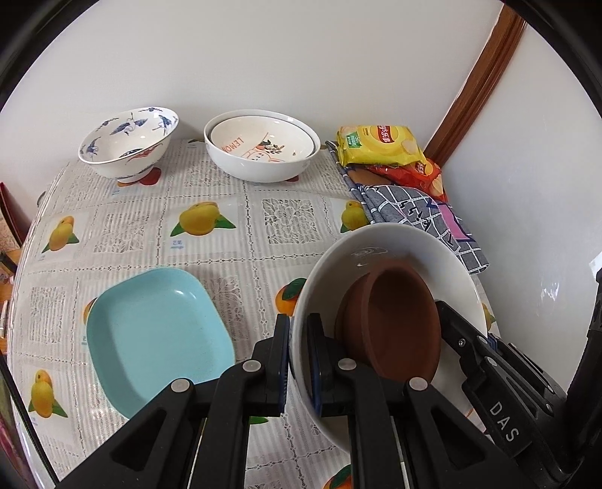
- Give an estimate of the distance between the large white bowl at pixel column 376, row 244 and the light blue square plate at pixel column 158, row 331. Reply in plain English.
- The light blue square plate at pixel column 158, row 331 lies at a distance from the large white bowl at pixel column 376, row 244 of about 0.218 m.
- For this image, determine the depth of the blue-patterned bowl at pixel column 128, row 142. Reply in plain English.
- By my estimate, the blue-patterned bowl at pixel column 128, row 142 is 0.302 m from the camera.
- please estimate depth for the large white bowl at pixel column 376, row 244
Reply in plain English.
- In this image, the depth of the large white bowl at pixel column 376, row 244 is roughly 0.124 m.
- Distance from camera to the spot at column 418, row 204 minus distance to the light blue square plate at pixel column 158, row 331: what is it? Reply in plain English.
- The additional distance from the camera to the spot at column 418, row 204, beyond the light blue square plate at pixel column 158, row 331, is 0.181 m.
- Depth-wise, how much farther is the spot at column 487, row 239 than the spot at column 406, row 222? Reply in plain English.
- The additional distance from the camera to the spot at column 487, row 239, beyond the spot at column 406, row 222, is 0.146 m.
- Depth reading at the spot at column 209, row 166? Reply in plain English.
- The distance between the lens and the spot at column 209, row 166 is 0.355 m.
